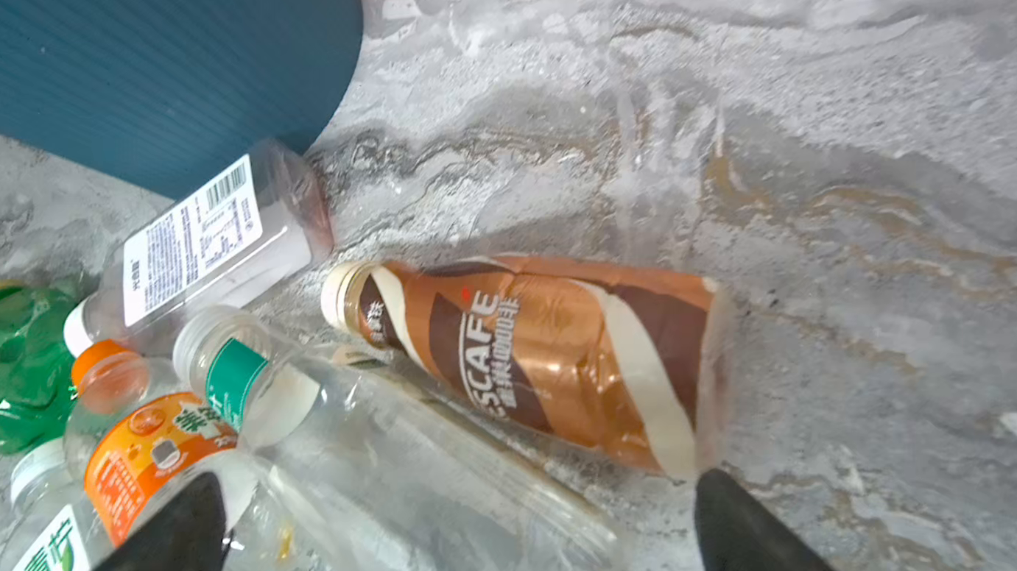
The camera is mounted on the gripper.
1. If the lime bottle at column 18, row 359 were pushed sideways toward the image's middle, would it go left or right?
right
2. In top-left-origin pixel coordinates, is the y of the lime bottle at column 18, row 359 minus the y of the white label at column 209, row 227 positive or negative?
positive
3. Which direction would be a mistaken instruction for sliding from the green lime label at column 238, row 365 over to the lime bottle at column 18, row 359 in this image, left or right?
right
4. If you pull the green lime label at column 238, row 365 toward the centre of the photo, on which side of it are you, left or right?
right
5. Which side should I shove the white label at column 209, row 227 from, right or left, so it slides out of the frame across the more distant side edge?
left
